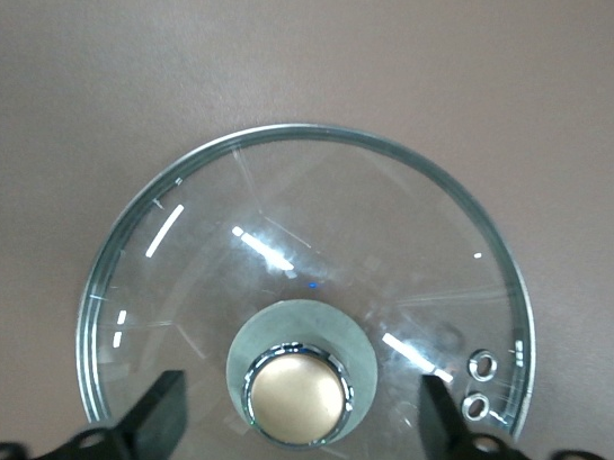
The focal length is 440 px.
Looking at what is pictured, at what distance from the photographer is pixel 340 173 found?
23.3cm

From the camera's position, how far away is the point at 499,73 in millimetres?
226

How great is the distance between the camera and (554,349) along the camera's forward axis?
9.09 inches

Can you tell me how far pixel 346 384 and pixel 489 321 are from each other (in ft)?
0.353

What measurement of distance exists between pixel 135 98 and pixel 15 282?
12.1 centimetres

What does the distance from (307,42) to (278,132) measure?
0.049 m

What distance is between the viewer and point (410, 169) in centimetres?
23.0

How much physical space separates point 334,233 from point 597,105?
6.15 inches

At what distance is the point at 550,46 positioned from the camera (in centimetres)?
22.4

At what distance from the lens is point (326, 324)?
18.2cm

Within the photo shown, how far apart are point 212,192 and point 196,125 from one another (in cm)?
3.7

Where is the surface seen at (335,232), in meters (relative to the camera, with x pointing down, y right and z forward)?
(0.001, 0.015, 0.235)

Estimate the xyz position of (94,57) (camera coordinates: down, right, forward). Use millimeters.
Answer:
(-91, -112, 237)

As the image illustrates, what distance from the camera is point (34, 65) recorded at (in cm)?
23.9

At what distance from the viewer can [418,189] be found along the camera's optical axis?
0.757 ft

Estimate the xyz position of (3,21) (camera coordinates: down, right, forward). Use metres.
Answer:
(-0.109, -0.159, 0.238)

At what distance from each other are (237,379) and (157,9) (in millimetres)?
192

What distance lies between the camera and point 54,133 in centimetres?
24.0
